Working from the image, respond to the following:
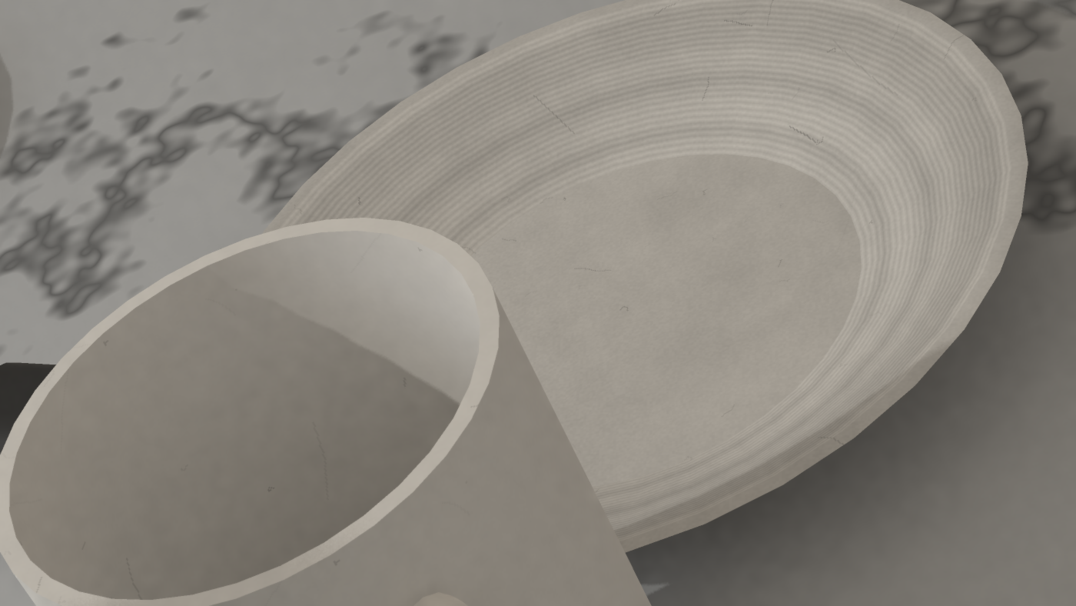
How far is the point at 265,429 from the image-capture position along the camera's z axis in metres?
0.44

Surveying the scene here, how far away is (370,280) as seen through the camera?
16.68 inches

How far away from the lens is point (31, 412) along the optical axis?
1.351ft

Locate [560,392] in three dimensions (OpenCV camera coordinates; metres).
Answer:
(0.005, 0.018, 0.537)

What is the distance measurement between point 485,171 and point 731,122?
0.06 metres

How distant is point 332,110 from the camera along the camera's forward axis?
654mm

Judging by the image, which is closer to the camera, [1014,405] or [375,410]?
[375,410]

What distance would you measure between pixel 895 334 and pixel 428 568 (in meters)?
0.15

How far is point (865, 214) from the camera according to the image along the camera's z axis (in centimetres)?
54.1

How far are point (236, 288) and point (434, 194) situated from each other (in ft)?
0.55

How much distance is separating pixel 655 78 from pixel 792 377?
0.333 feet

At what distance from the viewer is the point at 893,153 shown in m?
0.55

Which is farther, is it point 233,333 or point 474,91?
point 474,91

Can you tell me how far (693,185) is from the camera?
0.57 metres

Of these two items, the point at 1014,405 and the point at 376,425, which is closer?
the point at 376,425

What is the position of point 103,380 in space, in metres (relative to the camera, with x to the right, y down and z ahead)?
(-0.068, 0.012, 0.423)

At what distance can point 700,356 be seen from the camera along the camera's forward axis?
0.53 metres
